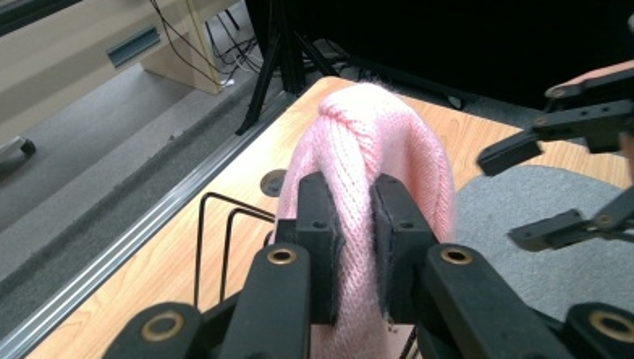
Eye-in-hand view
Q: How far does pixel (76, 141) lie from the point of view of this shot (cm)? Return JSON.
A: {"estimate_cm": 151.6}
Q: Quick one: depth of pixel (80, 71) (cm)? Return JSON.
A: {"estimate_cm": 114.2}
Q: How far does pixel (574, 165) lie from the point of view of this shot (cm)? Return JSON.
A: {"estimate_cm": 44.3}
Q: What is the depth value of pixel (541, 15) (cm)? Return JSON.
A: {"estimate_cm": 105.9}
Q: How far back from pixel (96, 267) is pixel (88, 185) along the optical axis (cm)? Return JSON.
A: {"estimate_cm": 24.2}
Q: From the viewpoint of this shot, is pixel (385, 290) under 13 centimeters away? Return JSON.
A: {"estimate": true}
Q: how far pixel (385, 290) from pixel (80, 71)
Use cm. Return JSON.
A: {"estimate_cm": 138.2}
